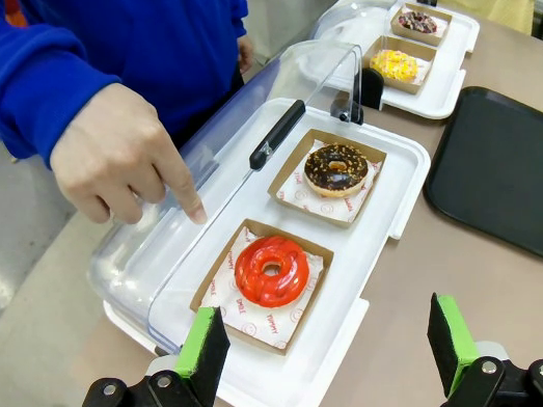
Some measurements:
I'm wondering how far the white tray at (278, 388) is from the paper at (273, 326). No need to be exact. Say it as you would aloud. Seventy-eight millimetres.
open gripper how much for the donut at (267, 290)? No need to be exact. Say it as you would aloud. Eighty-eight millimetres.
From the camera, how far is the paper at (273, 326)? No need to be exact. Say it as you would aloud. Four hundred thirty-eight millimetres.
